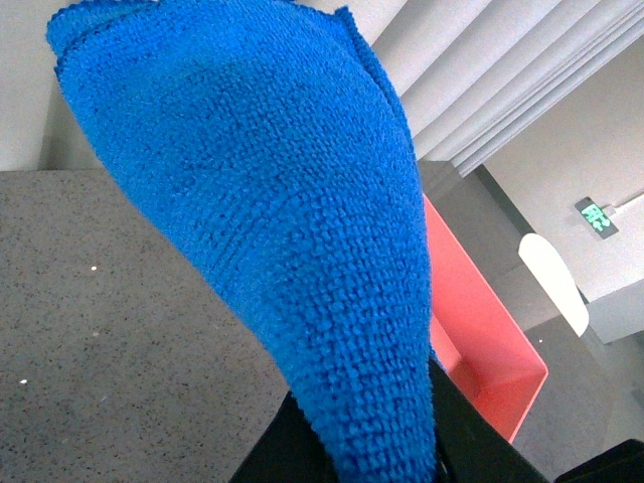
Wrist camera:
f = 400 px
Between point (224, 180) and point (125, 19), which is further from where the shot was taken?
point (125, 19)
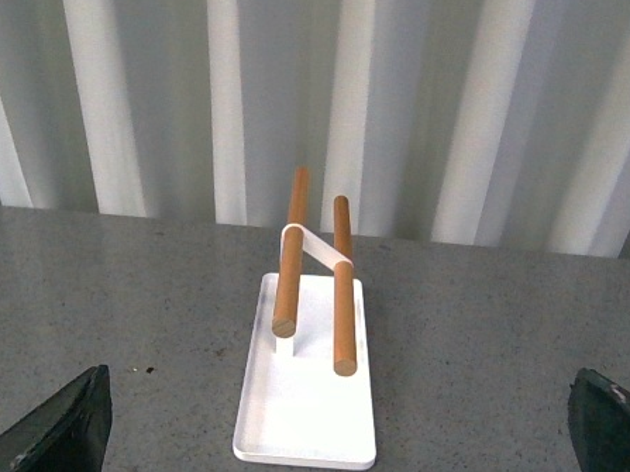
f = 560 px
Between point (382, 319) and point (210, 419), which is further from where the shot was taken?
point (382, 319)
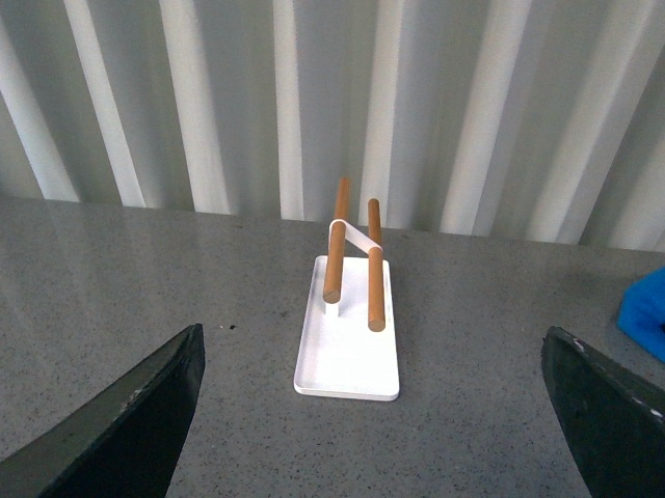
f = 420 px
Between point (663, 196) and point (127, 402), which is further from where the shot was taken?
point (663, 196)
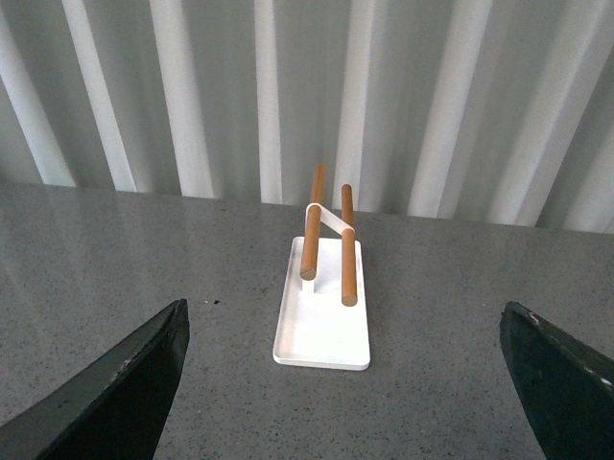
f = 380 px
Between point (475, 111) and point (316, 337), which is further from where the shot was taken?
point (475, 111)
